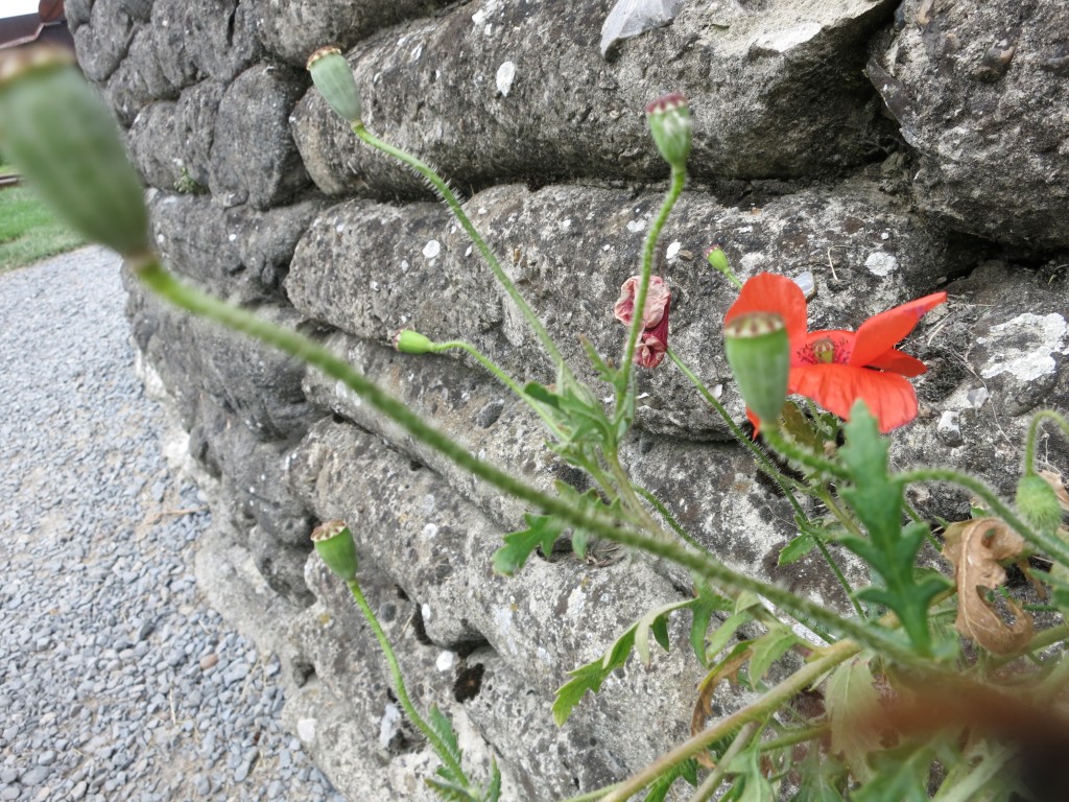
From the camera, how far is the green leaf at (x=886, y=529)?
18 centimetres
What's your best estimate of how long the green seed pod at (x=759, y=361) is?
2 centimetres
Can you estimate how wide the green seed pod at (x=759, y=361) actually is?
1 centimetre
